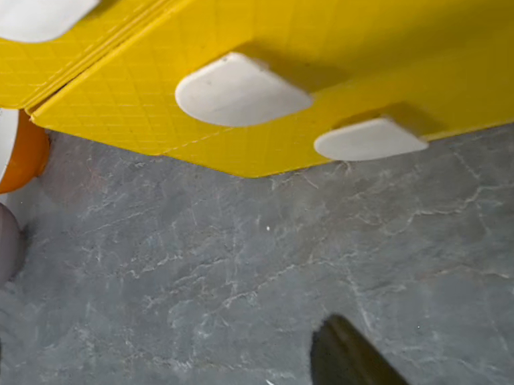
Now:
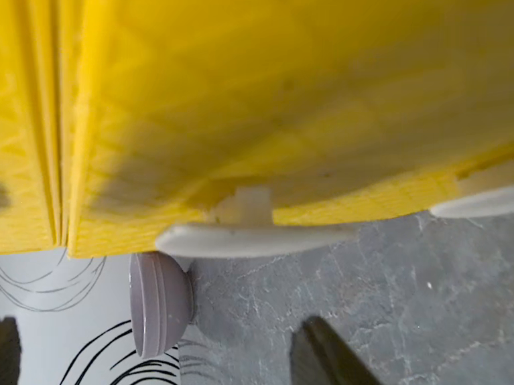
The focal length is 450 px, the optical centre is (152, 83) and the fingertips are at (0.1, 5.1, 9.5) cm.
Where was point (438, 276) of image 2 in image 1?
[277, 221]
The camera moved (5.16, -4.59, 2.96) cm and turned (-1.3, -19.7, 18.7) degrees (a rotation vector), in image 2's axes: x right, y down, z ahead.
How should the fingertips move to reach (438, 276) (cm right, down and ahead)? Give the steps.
In image 1: (277, 221)
Lens distortion: small
Corrected for the turn = (277, 221) rotated by (1.3, 19.7, -18.7) degrees = (513, 151)
Shift in y = 151 - 276 = -125 px
Pixels from centre = 151 - 83 = 68 px
Depth = (focal length · move down - pixels from centre · move ahead) / shift = (450 · (-4.59) - 68 · 2.96) / (-125) = (-2065.5 - 201.28) / (-125) = -2266.78 / (-125) = 18.1 cm
Right of the camera ≈ 11.5 cm
Down from the camera ≈ 7.3 cm
From the fingertips = (right, down, depth) - fingertips = (11.5, 7.3, 18.1) - (0.1, 5.1, 9.5) = (11.4, 2.2, 8.6) cm
Would the fingertips close on that exact spot? no
